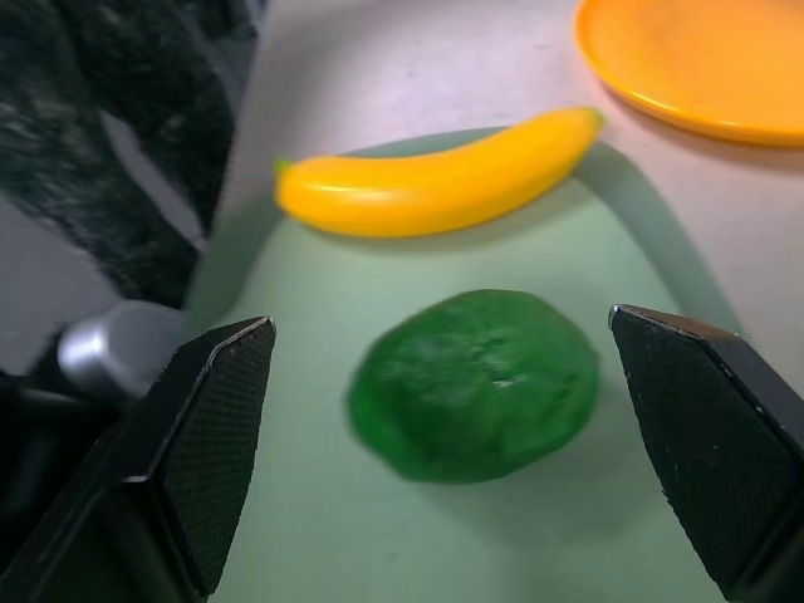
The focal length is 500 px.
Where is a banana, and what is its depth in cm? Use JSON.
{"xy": [454, 189], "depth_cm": 19.7}
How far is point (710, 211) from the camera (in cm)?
20.1
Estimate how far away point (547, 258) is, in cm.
19.9
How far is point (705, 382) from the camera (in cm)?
7.0
